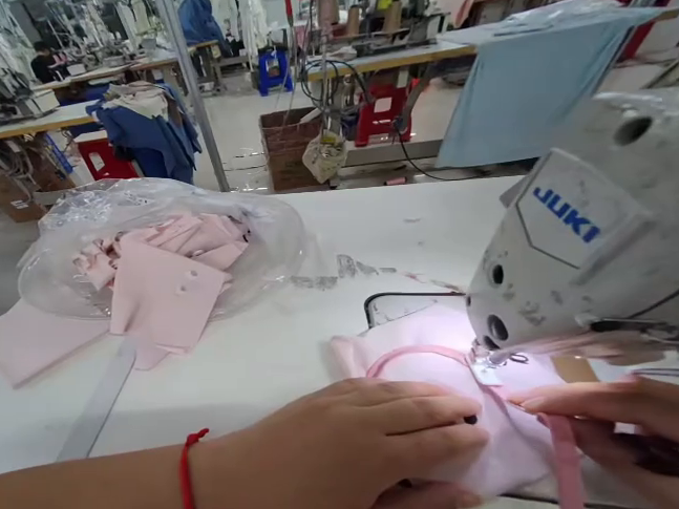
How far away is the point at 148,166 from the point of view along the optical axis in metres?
1.50

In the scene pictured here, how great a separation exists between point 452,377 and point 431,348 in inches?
1.16

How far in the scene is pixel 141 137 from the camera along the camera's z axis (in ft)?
4.29

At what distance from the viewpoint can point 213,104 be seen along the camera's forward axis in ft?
11.73

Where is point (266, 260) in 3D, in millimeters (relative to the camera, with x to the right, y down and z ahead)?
(-78, 9, 351)

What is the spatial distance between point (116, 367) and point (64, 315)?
0.343 feet

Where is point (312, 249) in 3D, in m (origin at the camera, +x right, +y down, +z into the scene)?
(-0.031, -0.007, 0.376)

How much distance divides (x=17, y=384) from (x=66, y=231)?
19.8 cm

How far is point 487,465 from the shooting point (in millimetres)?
215

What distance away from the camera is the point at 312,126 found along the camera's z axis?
1.69 m

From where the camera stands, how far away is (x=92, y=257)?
0.893 feet

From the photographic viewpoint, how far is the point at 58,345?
0.24m

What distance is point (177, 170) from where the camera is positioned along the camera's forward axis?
1.50 m

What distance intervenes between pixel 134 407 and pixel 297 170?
5.979 feet

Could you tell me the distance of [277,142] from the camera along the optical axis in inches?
66.50

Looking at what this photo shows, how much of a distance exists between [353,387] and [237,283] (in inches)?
6.35

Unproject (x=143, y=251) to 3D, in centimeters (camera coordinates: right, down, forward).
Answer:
(-18.7, -0.6, 28.2)
